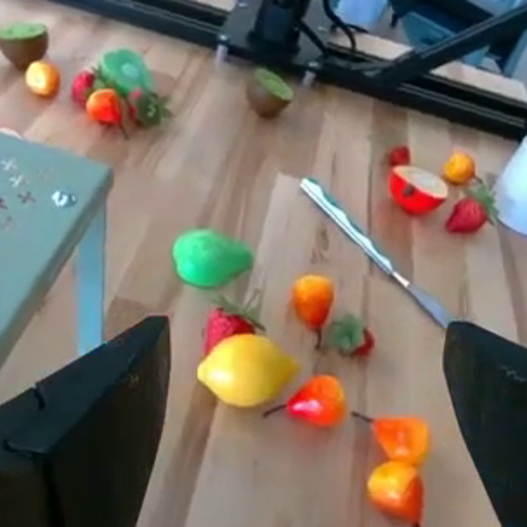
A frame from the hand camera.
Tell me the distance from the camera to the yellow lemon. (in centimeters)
33.0
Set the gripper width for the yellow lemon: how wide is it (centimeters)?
4.5
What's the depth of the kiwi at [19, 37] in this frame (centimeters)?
53.1
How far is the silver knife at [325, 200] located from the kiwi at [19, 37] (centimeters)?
32.9
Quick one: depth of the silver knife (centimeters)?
50.1
